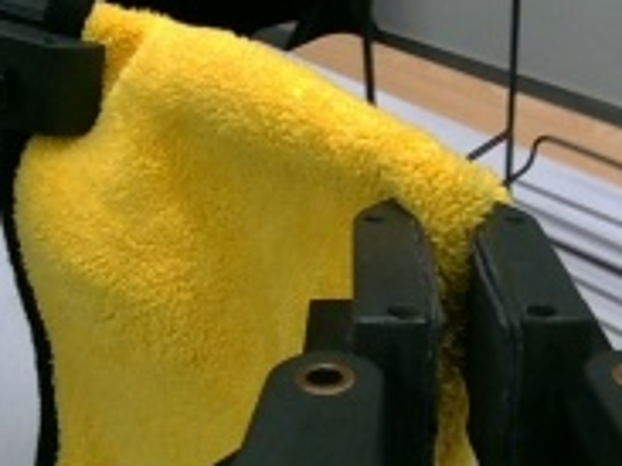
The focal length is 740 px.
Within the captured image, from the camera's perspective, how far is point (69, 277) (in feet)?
0.570

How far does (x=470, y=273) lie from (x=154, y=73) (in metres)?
0.096

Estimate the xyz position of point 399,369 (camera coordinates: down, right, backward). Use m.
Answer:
(0.014, 0.009, -0.075)

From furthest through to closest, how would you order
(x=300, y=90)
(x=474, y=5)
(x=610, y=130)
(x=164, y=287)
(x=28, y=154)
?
(x=474, y=5) → (x=610, y=130) → (x=28, y=154) → (x=164, y=287) → (x=300, y=90)

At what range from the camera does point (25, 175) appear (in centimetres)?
18.4

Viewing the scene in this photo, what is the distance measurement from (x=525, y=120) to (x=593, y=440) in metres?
0.528

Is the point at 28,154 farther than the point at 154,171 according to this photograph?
Yes

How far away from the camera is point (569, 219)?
42.9cm

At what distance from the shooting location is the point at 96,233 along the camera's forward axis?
170mm

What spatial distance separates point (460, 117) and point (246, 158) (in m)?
0.460

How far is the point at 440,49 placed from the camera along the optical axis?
1.867 m

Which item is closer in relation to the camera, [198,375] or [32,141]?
[198,375]

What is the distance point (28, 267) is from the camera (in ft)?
0.610

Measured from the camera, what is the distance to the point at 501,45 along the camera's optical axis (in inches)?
67.80

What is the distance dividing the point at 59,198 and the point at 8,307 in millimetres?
278

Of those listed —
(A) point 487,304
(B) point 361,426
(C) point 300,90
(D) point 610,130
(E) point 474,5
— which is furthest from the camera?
(E) point 474,5

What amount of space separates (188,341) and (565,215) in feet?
1.059

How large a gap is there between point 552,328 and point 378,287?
1.9 cm

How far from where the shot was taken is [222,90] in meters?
0.148

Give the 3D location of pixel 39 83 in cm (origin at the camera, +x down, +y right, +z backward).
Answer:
(-3.4, -6.2, -17.4)

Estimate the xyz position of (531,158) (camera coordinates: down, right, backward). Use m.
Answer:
(-0.050, 0.149, -0.485)

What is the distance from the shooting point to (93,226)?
0.560 feet

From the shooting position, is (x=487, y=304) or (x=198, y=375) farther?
(x=198, y=375)
